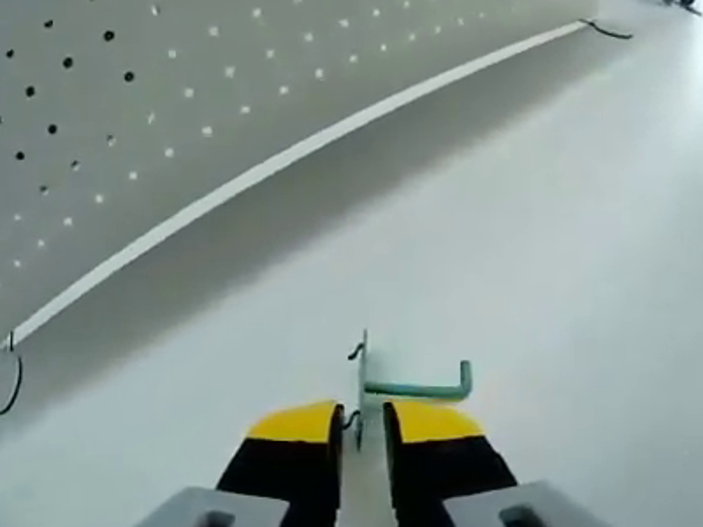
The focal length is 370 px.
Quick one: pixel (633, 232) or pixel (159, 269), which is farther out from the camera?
pixel (159, 269)
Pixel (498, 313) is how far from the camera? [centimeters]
14 cm
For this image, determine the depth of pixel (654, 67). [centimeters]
24 cm
